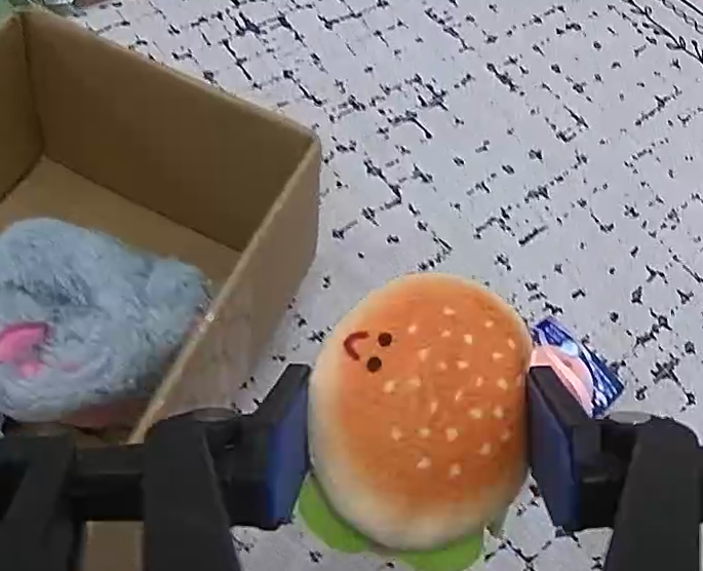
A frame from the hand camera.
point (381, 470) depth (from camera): 0.122 m
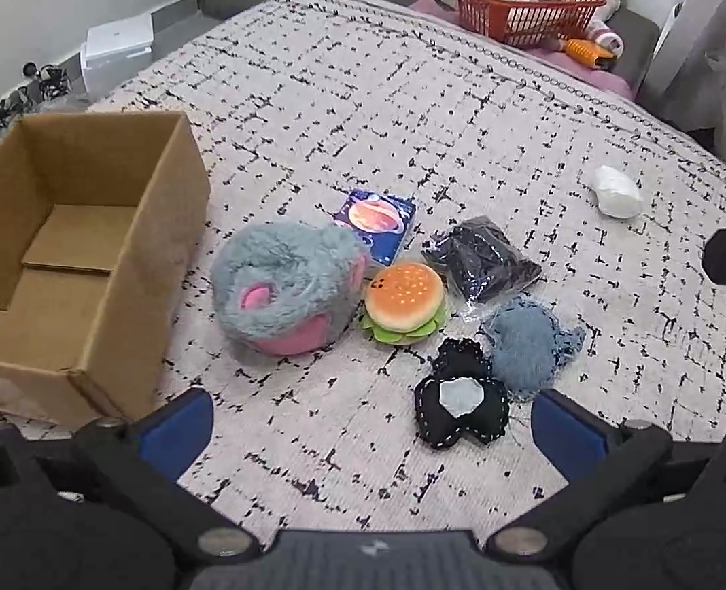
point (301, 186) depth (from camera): 0.403 m
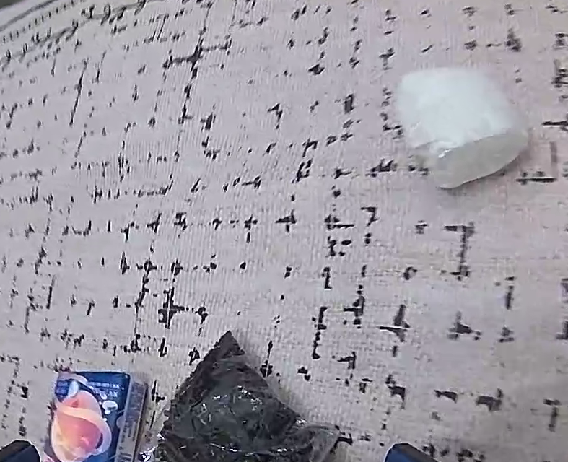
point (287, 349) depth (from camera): 0.215 m
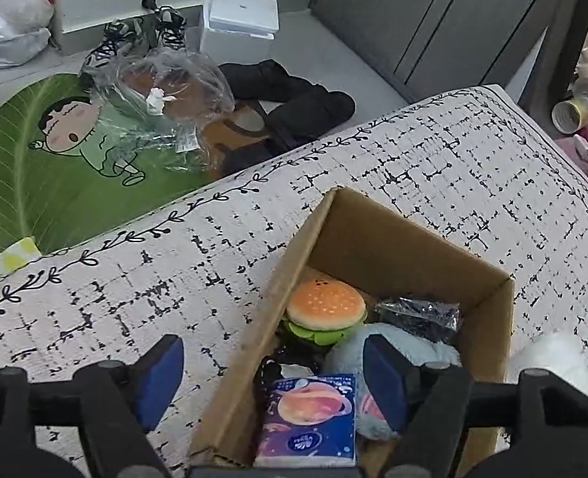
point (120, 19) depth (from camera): 1.078 m
